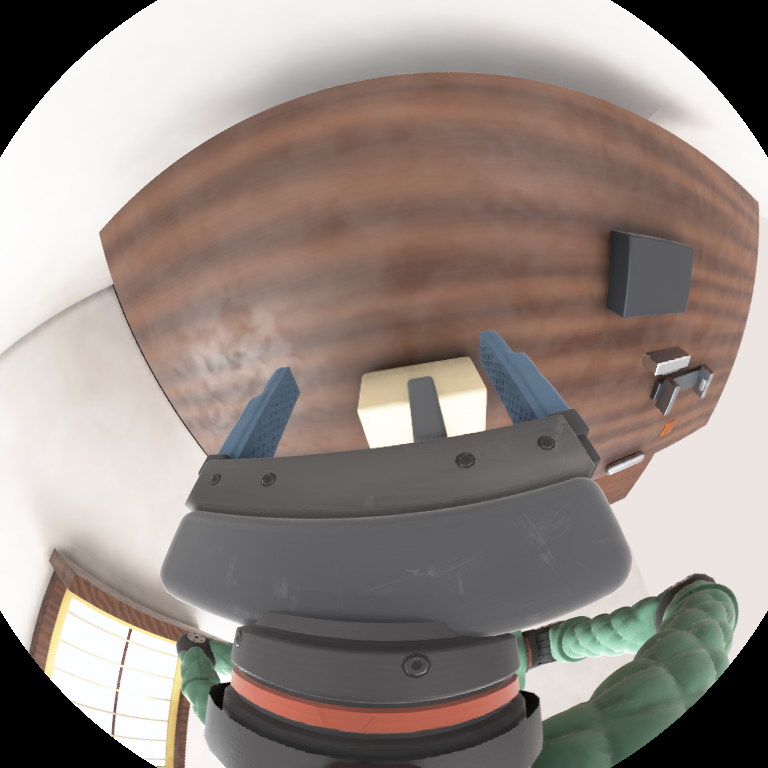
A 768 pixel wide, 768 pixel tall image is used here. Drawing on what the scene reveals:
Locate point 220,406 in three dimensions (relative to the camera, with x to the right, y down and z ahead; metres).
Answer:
(-0.190, 0.026, 0.272)

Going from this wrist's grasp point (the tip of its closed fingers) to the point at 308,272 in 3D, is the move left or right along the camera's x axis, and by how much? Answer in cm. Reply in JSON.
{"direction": "left", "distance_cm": 6.0}

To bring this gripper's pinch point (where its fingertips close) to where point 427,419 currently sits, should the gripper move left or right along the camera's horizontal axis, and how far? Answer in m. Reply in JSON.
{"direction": "right", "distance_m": 0.021}

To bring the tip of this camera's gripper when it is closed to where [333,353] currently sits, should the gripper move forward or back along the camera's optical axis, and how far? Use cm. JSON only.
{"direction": "forward", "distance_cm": 8.3}

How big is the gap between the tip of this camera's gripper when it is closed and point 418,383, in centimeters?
2.3

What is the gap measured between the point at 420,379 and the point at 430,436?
4.6 cm

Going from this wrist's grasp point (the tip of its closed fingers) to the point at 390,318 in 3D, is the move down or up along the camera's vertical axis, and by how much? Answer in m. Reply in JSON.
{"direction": "up", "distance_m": 0.042}

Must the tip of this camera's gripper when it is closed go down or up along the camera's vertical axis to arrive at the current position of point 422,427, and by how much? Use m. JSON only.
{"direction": "down", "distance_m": 0.032}

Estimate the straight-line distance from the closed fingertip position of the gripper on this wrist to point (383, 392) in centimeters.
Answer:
6.3

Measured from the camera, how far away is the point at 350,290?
0.20 meters

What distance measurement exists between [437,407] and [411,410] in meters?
0.01

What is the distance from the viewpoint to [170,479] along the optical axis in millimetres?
1159

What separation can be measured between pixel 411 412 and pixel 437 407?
13mm

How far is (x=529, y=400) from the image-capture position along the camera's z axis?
0.09 metres

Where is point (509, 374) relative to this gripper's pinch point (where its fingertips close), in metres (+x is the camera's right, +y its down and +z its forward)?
(0.052, 0.008, -0.049)

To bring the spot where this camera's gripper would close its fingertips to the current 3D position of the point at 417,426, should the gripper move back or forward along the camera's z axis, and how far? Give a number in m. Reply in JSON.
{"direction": "back", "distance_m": 0.029}

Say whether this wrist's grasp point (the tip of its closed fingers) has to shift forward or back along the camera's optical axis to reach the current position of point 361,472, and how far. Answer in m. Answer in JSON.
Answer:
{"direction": "back", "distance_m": 0.091}

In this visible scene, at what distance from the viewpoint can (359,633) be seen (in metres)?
0.03

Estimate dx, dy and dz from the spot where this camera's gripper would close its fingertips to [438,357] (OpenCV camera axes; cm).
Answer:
(4.9, -1.2, 8.4)

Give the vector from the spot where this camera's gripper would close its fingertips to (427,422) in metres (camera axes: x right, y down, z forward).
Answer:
(0.021, 0.030, -0.028)
